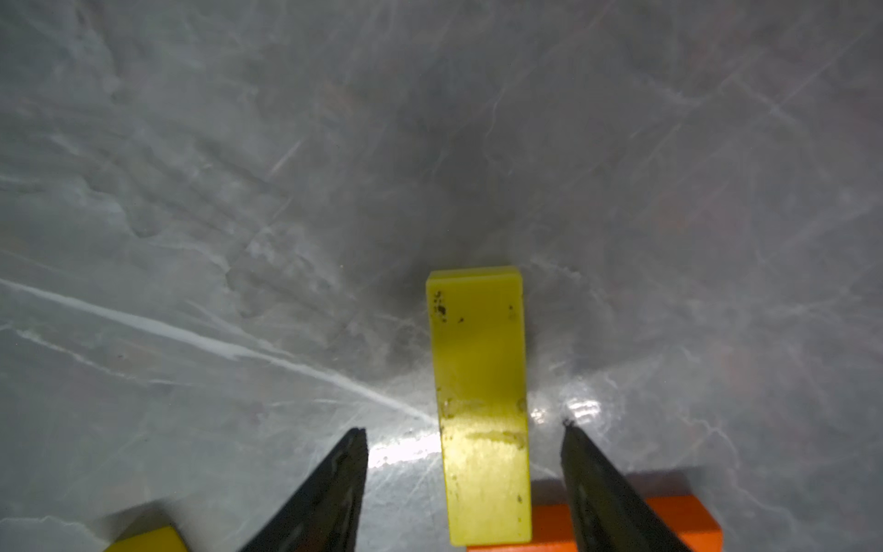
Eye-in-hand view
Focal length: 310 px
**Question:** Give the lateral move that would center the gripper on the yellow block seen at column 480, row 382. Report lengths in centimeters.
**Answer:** right 0.9

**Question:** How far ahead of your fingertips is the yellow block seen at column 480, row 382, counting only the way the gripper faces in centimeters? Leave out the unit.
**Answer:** 0.9

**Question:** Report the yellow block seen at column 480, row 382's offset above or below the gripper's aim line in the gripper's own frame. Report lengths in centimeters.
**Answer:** up 1.6

